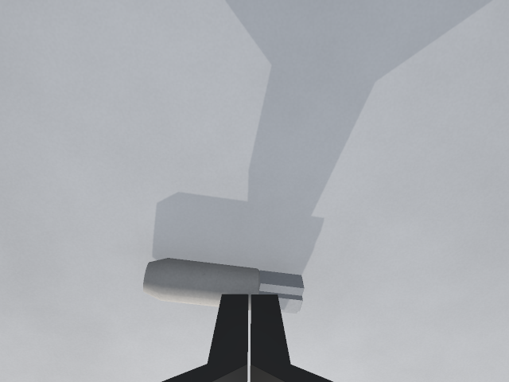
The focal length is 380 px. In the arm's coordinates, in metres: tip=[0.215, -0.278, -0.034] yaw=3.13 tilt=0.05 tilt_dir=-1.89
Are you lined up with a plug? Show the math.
Plug: at (219, 282)
Where the gripper would land: (249, 309)
Error right in the image ≈ -0.010 m
Error up in the image ≈ 0.010 m
Image right, in the arm's axes = (cos(yaw), sin(yaw)) = (cos(3.13), sin(3.13)) = (-1.000, 0.012)
Image up, in the arm's axes = (-sin(yaw), cos(yaw)) = (-0.012, -1.000)
Move = error right × image right + error up × image up = -0.010 × (-1.000, 0.012) + 0.010 × (-0.012, -1.000) = (0.010, -0.010) m
Goal = tip + move = (0.215, -0.278) + (0.010, -0.010) = (0.225, -0.288) m
Distance to move = √(0.010² + (-0.010)²) = 0.014 m
Lined up (within 0.02 m)? 0.014 < 0.02, so yes
